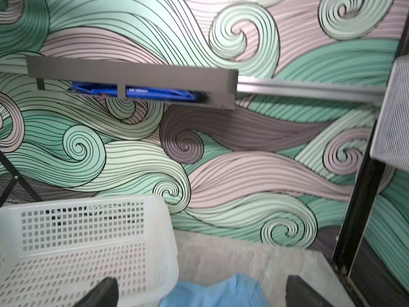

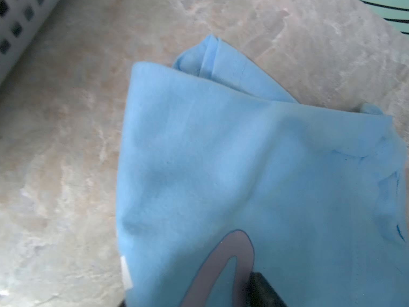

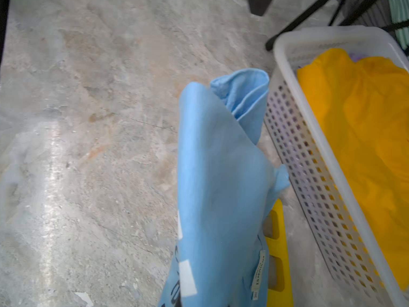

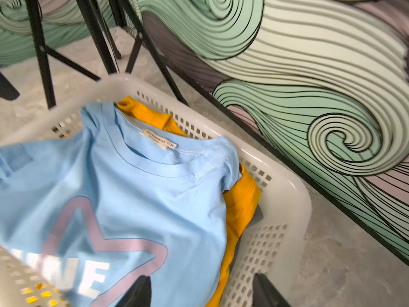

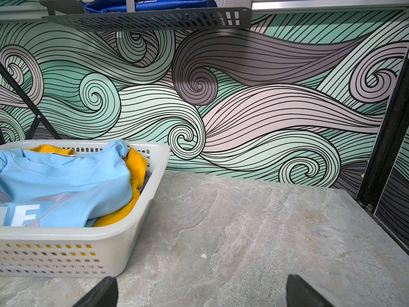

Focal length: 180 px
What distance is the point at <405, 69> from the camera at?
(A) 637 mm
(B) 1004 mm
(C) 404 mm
C

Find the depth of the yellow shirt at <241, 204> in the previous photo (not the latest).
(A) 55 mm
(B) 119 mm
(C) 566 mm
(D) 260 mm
D

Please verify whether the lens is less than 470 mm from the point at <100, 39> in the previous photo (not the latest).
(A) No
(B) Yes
B

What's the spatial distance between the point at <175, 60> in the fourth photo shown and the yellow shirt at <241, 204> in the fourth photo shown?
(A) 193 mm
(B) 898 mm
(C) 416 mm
C

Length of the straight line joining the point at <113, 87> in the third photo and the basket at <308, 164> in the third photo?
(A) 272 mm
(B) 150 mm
A

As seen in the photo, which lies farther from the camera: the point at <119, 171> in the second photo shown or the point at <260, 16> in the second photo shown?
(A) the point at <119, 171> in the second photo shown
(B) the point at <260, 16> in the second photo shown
B

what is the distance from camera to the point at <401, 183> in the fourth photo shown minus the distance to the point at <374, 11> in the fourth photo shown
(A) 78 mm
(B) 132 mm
A

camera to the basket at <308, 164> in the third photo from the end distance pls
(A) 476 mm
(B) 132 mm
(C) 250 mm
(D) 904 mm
C

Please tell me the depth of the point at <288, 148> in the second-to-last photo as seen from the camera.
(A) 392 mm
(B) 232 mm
A

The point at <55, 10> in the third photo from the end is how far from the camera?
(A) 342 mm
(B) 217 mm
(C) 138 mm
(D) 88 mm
B

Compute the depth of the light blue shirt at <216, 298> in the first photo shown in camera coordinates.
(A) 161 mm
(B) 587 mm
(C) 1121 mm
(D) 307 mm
D

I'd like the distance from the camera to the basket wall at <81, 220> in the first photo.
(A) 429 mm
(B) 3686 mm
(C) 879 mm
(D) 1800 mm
A

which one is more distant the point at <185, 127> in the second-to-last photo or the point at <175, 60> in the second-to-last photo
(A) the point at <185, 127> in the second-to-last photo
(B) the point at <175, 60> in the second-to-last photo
B

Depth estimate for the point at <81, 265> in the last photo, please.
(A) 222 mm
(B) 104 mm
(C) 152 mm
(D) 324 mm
A

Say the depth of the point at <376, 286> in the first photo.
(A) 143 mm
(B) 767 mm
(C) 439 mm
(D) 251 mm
C

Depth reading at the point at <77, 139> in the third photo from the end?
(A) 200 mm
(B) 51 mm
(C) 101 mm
A

